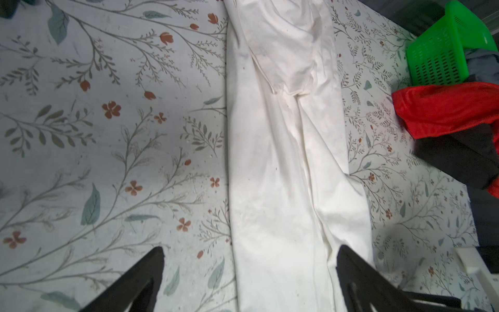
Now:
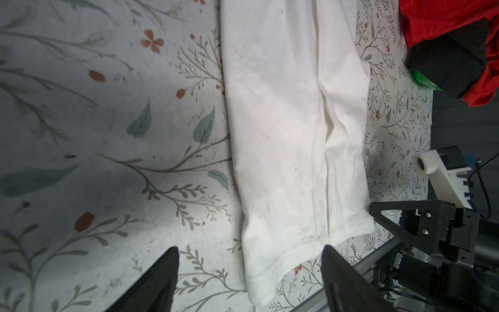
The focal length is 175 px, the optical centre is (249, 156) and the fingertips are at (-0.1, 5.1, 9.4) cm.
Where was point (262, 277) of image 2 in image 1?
out of view
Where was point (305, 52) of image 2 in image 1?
[297, 194]
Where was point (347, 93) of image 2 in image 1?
[346, 210]
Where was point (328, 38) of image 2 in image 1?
[319, 172]
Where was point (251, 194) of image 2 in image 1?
out of view
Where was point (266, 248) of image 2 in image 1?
out of view
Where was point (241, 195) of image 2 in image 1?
out of view
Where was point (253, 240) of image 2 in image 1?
out of view
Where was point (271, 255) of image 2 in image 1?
out of view
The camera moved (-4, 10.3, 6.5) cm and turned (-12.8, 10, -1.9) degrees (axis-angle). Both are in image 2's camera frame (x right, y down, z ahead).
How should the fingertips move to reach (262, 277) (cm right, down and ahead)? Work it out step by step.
Match in image 1: out of view, so can't triangulate
Estimated depth ~ 17.2 cm
Right of the camera ~ 1.2 cm
Down from the camera ~ 11.1 cm
Offset = (right, down, depth) - fingertips = (1.2, 11.1, 17.2) - (-0.1, 5.1, 9.4) = (1.3, 6.0, 7.8) cm
Between the fingers? no
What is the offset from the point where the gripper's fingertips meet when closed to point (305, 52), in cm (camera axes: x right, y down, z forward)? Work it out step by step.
Match in image 1: (297, 194)
Lens distortion: small, but non-square pixels can throw off triangulation
Estimated depth ~ 19.5 cm
Right of the camera ~ 6.2 cm
Down from the camera ~ -10.8 cm
Offset = (right, down, depth) - fingertips = (6.2, -10.8, 19.5) - (-0.1, 5.1, 9.4) = (6.3, -15.9, 10.1) cm
Between the fingers? no
